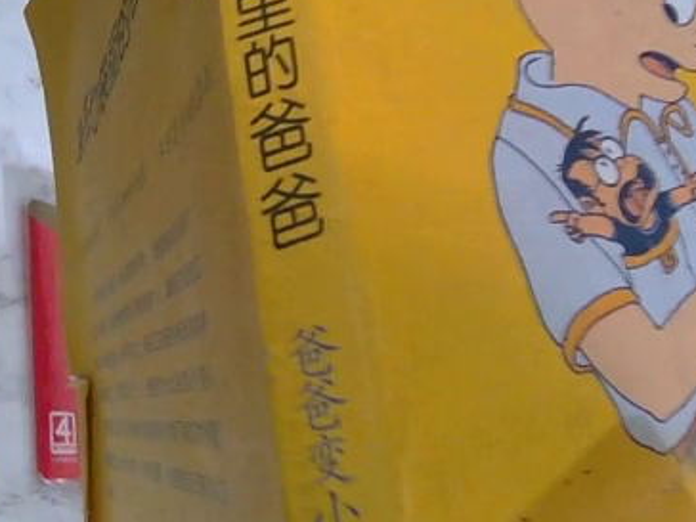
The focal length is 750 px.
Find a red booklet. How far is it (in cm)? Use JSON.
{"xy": [56, 400], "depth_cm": 40.5}
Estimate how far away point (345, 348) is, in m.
0.077
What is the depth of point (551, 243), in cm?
9.5
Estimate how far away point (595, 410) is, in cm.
9.4
